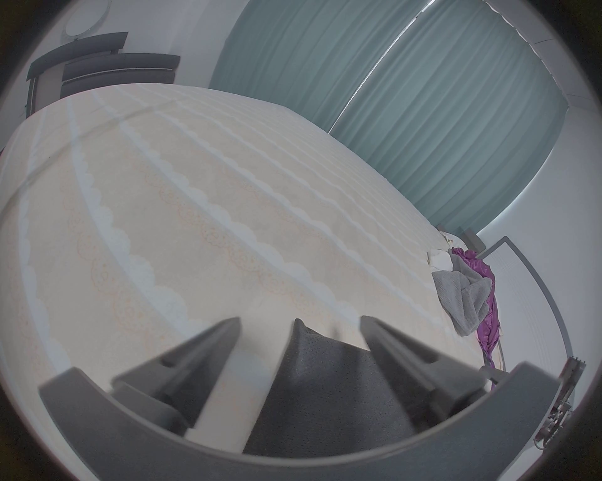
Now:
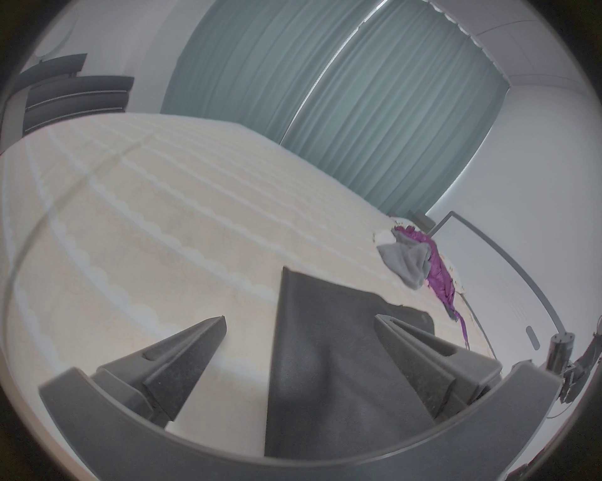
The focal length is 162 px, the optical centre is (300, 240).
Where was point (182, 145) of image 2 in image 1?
[205, 113]
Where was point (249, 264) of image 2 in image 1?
[233, 304]
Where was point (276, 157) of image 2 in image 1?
[322, 143]
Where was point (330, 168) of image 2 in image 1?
[381, 165]
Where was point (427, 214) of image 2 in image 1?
[478, 235]
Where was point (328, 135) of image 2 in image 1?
[382, 129]
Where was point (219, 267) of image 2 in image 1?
[171, 306]
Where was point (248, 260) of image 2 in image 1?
[234, 295]
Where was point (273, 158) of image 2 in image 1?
[319, 143]
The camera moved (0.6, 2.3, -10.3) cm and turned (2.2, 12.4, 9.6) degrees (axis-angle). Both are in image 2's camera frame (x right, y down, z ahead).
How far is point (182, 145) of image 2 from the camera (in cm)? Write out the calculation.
In image 1: (205, 113)
Lens distortion: too large to triangulate
Depth: about 31.1 cm
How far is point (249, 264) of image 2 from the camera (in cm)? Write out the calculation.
In image 1: (233, 304)
Lens distortion: small
Without the rotation = (233, 304) rotated by (-2.2, -12.4, -9.6) degrees = (200, 334)
Parallax in y = 334 - 264 = 70 px
Pixels from centre = 334 - 240 = 94 px
Depth = (focal length * move down - pixels from centre * move ahead) / parallax = (162 * 2.3 - 94 * (-10.3)) / 70 = (372.6 - (-968.2)) / 70 = 1340.8 / 70 = 19.2 cm
